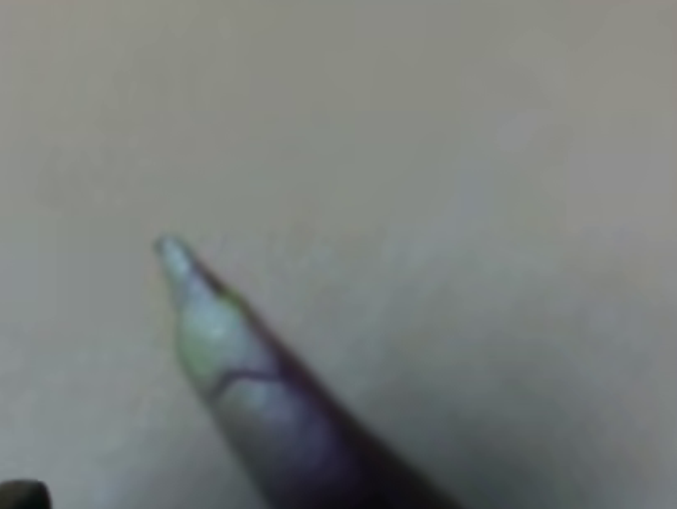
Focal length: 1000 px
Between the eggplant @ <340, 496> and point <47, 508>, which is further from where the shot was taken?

the eggplant @ <340, 496>

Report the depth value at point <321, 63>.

roughly 23.7 cm

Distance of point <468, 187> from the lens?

roughly 24.8 cm

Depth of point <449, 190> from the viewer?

roughly 24.7 cm

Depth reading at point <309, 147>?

roughly 23.8 cm

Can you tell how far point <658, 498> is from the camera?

roughly 27.1 cm

